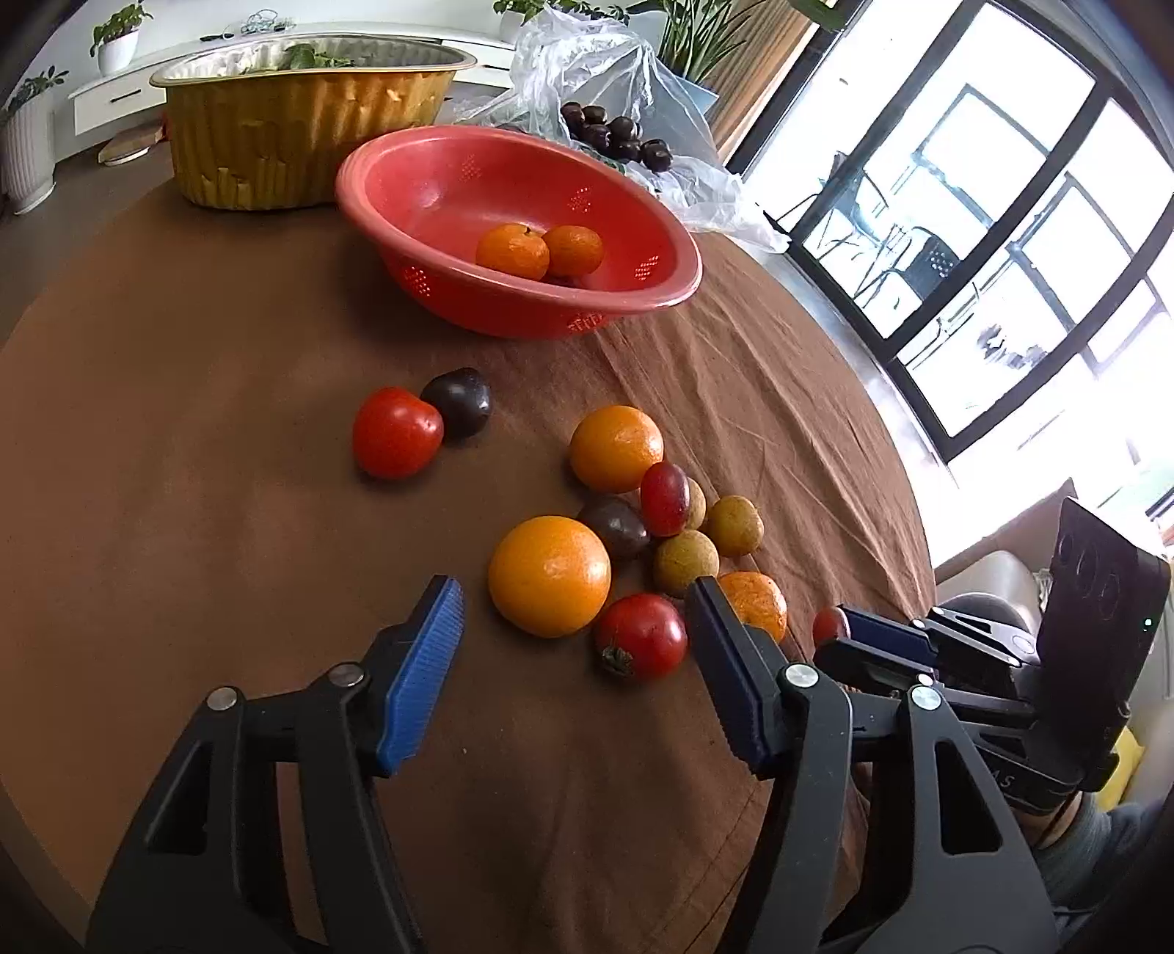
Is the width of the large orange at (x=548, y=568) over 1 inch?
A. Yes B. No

A

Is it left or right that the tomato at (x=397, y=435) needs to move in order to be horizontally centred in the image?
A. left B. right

B

